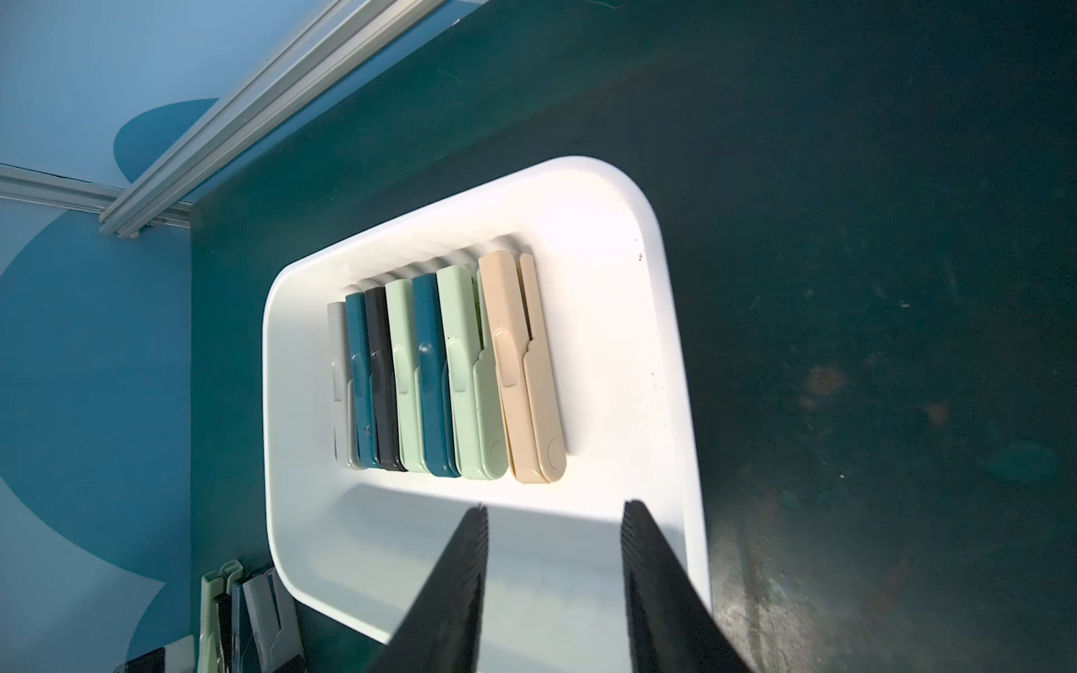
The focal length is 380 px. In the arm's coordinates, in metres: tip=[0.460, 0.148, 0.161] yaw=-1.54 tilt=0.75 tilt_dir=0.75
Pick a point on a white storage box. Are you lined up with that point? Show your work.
White storage box: at (670, 350)
Spot straight below the gripper: (677, 438)
Gap right in the picture: about 0.011 m
Gap up in the picture: about 0.047 m
Picture right, in the arm's axes = (cos(yaw), sin(yaw)) = (cos(-1.54), sin(-1.54)) = (0.031, -1.000)
Picture up, in the arm's axes = (-sin(yaw), cos(yaw)) = (1.000, 0.031)
Move = gap right * picture right + gap up * picture up = 0.011 * (0.031, -1.000) + 0.047 * (1.000, 0.031) = (0.047, -0.010) m
New position = tip + move = (0.460, 0.148) + (0.047, -0.010) = (0.507, 0.138) m
Length of the move = sqrt(0.047^2 + (-0.010)^2) = 0.048 m
Lined up (within 0.02 m)? 0.048 >= 0.02, so no
